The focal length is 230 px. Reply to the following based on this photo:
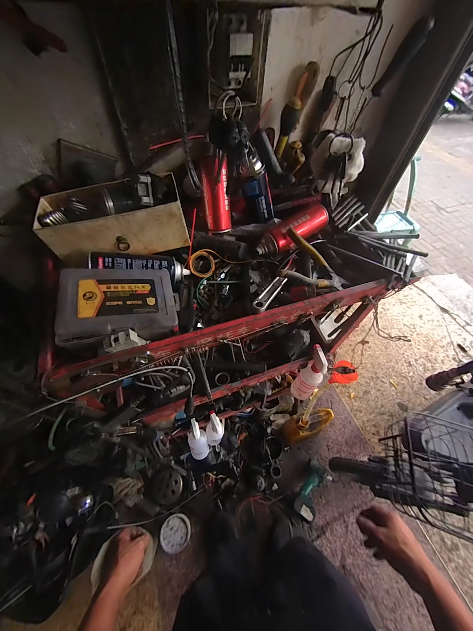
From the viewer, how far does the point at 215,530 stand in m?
1.016

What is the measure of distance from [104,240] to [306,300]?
0.386 m

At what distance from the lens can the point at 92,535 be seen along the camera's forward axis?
0.876m

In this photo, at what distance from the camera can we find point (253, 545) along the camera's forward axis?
0.996 m

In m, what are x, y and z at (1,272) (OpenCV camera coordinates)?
(-0.552, -0.100, 0.548)

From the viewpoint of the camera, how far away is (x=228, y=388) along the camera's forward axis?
68.1 centimetres

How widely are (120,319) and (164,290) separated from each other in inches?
3.45

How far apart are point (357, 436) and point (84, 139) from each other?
158.1 centimetres

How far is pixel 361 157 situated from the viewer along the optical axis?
13.58 inches

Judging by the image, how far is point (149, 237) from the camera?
0.443 meters

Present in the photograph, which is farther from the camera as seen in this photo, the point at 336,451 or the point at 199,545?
the point at 336,451

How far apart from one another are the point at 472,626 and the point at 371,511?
166 mm

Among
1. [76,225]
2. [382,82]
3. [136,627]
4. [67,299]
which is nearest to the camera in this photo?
[67,299]

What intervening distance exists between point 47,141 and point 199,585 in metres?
0.759

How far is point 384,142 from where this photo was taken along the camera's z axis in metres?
0.585

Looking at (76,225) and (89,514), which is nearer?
(76,225)

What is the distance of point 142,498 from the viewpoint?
104.4 centimetres

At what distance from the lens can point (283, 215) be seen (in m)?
0.605

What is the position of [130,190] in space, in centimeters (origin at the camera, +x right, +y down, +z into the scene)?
(-17.3, -20.6, 38.4)

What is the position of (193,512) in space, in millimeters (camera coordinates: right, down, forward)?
(-191, 879, 1039)

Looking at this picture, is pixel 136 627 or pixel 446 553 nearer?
pixel 136 627

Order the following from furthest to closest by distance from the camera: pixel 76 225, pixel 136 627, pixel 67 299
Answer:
pixel 136 627, pixel 76 225, pixel 67 299

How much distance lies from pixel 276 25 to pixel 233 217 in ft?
1.067
